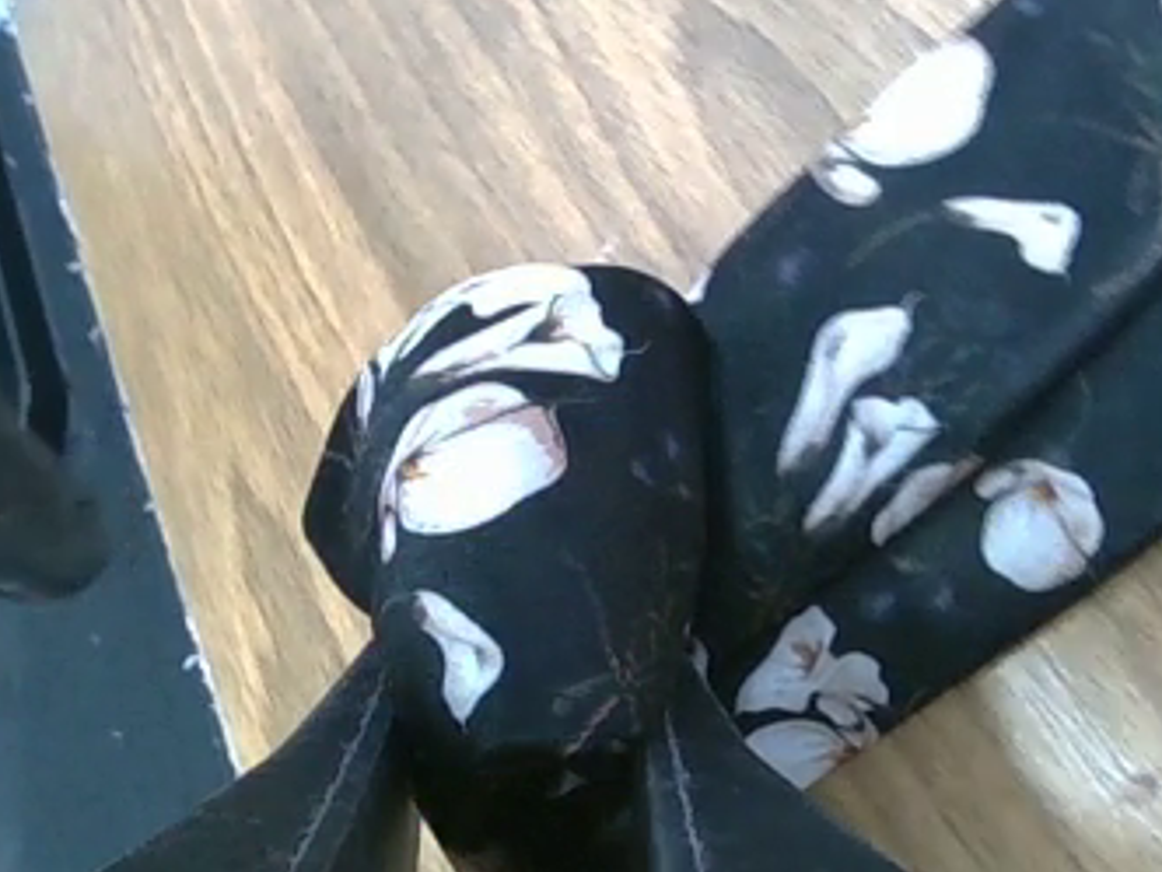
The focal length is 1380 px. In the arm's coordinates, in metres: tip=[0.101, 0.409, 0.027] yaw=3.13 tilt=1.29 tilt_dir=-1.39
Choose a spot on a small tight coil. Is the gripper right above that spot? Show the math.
Small tight coil: pixel (509, 506)
Going straight down, the gripper lands at: (531, 675)
Error right in the picture ≈ 0.023 m
Error up in the picture ≈ 0.003 m
Picture right, in the arm's axes = (cos(yaw), sin(yaw)) = (cos(3.13), sin(3.13)) = (-1.000, 0.012)
Picture up, in the arm's axes = (-sin(yaw), cos(yaw)) = (-0.012, -1.000)
Move = error right × picture right + error up × picture up = 0.023 × (-1.000, 0.012) + 0.003 × (-0.012, -1.000) = (-0.023, -0.003) m
New position = tip + move = (0.101, 0.409) + (-0.023, -0.003) = (0.078, 0.406) m
Length of the move = √((-0.023)² + (-0.003)²) = 0.023 m
Lined up (within 0.02 m)? 0.023 ≥ 0.02, so no
